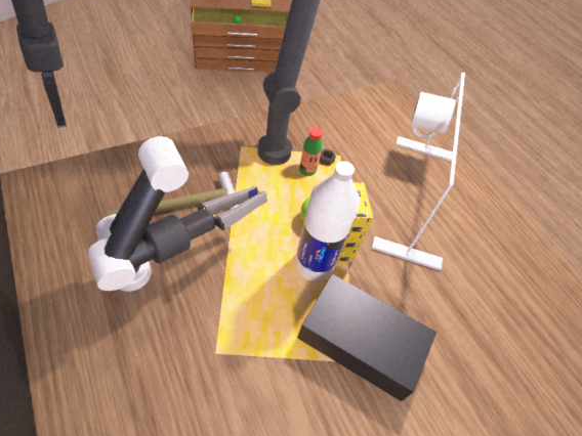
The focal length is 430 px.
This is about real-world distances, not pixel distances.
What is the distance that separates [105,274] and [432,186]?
826 mm

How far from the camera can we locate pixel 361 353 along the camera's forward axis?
0.775m

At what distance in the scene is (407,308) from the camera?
3.009ft

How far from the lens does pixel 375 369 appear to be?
2.507ft

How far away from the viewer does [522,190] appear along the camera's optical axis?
2.431 meters

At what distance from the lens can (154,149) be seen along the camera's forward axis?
2.191ft

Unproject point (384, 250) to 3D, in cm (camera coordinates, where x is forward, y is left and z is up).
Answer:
(98.5, -21.3, -7.3)

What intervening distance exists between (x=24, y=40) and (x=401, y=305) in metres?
0.851

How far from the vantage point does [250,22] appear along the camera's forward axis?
99.50 inches

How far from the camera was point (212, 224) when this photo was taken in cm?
80.8

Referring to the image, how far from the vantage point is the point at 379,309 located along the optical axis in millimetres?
831

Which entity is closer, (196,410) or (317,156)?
(196,410)

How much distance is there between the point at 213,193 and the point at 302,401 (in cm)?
49.2

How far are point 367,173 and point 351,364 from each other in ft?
1.708

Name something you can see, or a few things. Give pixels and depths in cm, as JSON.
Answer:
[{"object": "mug", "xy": [431, 115], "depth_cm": 99.5}, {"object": "box", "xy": [368, 337], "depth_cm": 79.5}, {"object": "bottle", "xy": [312, 153], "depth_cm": 103.7}]

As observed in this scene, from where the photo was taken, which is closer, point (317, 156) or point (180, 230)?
point (180, 230)

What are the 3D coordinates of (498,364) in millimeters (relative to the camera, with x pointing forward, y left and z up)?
(868, -412, -292)

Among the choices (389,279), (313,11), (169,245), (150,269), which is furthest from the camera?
(389,279)
